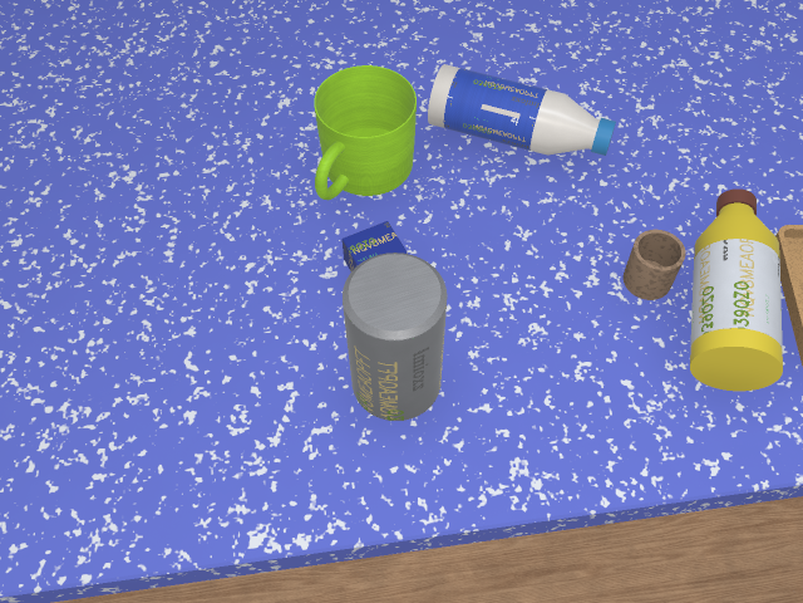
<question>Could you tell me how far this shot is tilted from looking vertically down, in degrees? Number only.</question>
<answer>33</answer>
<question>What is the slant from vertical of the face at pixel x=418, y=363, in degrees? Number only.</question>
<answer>0</answer>
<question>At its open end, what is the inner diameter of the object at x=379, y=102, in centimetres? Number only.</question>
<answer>8</answer>
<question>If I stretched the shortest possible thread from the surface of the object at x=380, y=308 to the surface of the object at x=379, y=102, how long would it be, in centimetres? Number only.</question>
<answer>13</answer>
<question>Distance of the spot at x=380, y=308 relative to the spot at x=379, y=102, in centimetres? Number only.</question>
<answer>29</answer>
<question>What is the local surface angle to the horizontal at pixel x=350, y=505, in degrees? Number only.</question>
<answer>0</answer>
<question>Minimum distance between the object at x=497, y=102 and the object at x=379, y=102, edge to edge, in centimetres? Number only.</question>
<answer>2</answer>
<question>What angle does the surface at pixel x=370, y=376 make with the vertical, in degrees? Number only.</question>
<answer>0</answer>
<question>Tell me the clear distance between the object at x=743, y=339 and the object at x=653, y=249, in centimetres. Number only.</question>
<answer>1</answer>
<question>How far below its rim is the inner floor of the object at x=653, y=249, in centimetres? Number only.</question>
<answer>4</answer>
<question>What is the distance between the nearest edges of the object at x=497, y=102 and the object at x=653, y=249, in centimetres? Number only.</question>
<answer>10</answer>
